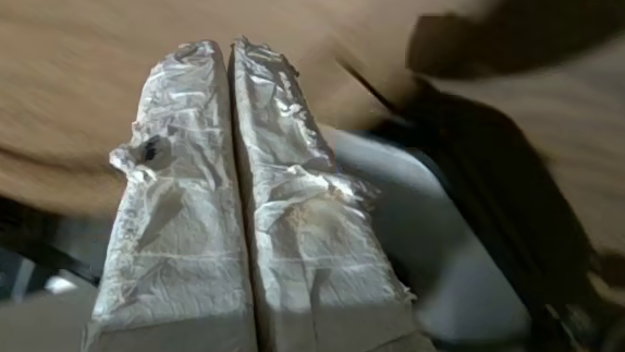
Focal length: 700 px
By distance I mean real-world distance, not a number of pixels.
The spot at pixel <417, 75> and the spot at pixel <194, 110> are 4.5 inches apart.
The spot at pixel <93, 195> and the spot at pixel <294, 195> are 7.4 inches apart.
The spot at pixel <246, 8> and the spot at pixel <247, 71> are 4.2 inches apart.
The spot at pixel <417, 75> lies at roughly 8.0 inches from the camera.
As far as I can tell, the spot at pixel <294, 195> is 3.6 inches from the camera.
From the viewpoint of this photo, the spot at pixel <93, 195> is 10.3 inches away.
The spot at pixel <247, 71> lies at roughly 4.4 inches from the camera.
